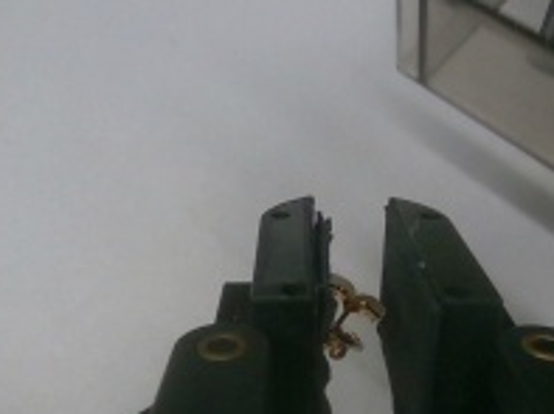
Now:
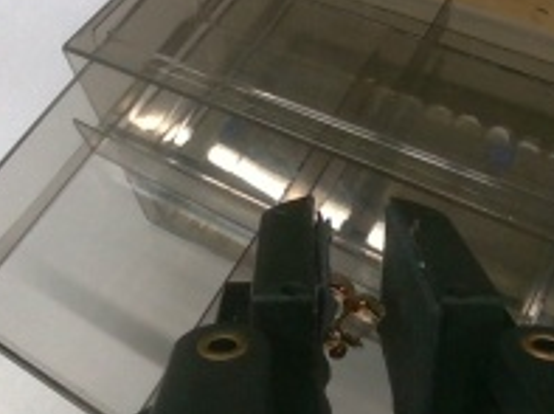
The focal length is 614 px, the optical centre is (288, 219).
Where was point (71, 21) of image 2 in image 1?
out of view
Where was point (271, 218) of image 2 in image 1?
on the gripper
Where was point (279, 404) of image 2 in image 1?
on the gripper
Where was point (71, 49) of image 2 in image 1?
out of view
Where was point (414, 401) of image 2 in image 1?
on the gripper
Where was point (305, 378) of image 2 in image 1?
on the gripper
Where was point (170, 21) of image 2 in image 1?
out of view
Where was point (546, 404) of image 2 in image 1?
on the gripper
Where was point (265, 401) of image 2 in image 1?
on the gripper
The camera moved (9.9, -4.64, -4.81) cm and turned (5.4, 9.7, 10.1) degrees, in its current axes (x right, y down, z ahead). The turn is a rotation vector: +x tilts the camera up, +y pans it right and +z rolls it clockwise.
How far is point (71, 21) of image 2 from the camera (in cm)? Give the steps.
Match in image 1: out of view, so can't triangulate
Estimated depth ~ 34.6 cm
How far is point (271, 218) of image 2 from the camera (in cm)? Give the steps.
Match in image 1: it moves with the camera, so can't triangulate
Estimated depth ~ 9.9 cm
